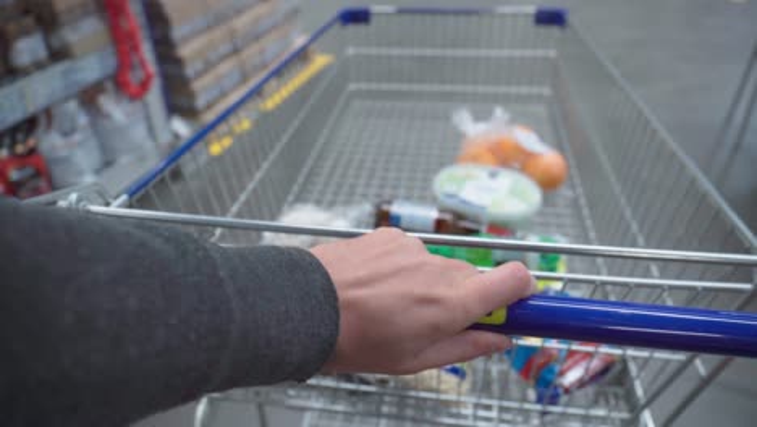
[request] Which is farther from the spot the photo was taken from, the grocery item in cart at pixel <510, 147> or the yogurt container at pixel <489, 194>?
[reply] the grocery item in cart
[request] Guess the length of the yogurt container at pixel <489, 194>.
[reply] 15.8 cm
